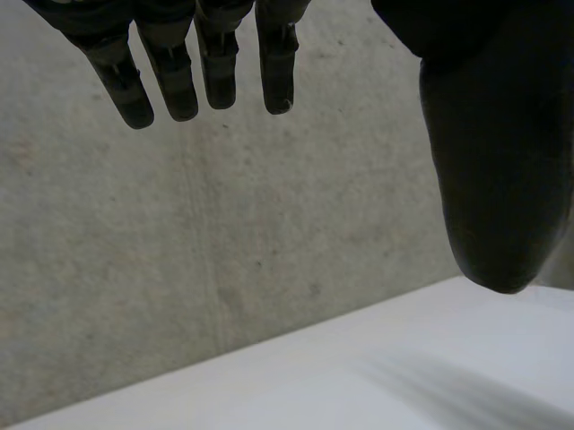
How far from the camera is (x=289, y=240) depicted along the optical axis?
2.368ft

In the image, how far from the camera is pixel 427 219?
0.87 m

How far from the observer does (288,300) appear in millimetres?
719

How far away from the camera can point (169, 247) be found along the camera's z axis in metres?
0.62

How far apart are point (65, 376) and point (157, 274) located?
20.9 cm

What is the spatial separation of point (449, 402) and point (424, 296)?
0.36 metres

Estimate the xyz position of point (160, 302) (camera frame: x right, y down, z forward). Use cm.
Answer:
(-22.3, 14.9, 61.8)

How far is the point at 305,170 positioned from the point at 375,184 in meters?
0.18

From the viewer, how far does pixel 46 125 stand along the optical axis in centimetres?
54.9

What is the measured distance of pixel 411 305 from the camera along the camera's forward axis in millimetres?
776

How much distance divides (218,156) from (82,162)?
0.23 m

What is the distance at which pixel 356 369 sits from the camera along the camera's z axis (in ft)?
1.85

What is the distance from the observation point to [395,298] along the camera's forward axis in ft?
2.69

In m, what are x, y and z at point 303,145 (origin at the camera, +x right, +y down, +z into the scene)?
(0.033, -0.152, 0.737)

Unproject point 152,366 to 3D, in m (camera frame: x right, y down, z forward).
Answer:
(-0.237, 0.260, 0.610)

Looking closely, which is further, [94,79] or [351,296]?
[351,296]

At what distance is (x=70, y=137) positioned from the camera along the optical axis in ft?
1.85

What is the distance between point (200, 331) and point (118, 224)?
241 mm

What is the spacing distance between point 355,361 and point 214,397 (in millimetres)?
233

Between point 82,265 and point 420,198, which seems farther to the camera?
point 420,198

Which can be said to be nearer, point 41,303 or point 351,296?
point 41,303
